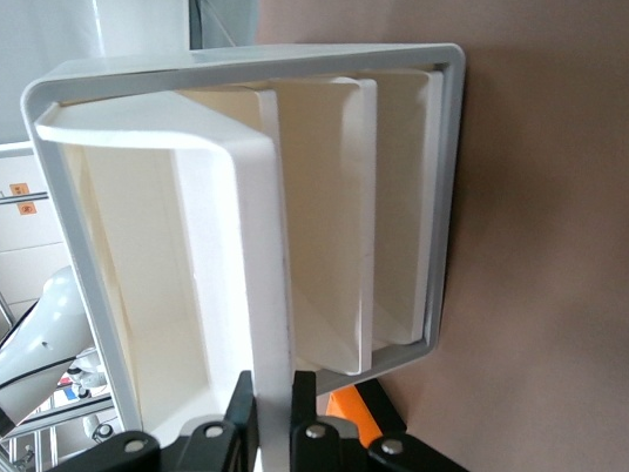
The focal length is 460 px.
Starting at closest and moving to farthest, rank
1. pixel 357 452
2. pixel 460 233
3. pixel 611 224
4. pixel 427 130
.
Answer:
pixel 357 452
pixel 611 224
pixel 427 130
pixel 460 233

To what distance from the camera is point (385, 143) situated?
36.7 centimetres

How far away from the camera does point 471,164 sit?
0.36m

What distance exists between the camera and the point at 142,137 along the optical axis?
0.442 feet

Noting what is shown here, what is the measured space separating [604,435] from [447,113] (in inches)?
9.64

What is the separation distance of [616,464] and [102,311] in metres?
0.34

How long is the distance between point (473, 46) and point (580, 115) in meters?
0.10

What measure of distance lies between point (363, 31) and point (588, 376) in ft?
1.20

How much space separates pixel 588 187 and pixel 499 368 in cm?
17.0

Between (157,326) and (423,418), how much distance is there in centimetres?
31.6

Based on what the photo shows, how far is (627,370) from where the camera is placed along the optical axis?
27.2 cm

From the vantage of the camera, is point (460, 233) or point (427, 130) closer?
point (427, 130)

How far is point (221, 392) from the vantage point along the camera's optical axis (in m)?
0.32

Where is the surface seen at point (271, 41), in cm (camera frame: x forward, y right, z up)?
(68.4, -6.5, 29.2)

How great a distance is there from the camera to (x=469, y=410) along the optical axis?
1.369 feet

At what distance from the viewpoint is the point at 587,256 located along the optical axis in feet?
0.93

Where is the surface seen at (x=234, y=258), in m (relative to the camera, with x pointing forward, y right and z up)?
(0.131, -0.023, -0.007)

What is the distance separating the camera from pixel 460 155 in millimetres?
368

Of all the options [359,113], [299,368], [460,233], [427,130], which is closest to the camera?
[359,113]

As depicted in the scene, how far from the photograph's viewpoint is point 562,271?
0.989 feet

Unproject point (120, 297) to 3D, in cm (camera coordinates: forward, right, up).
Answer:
(30.0, -13.0, -4.1)

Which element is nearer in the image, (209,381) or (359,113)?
(359,113)

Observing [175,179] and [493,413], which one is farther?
[493,413]
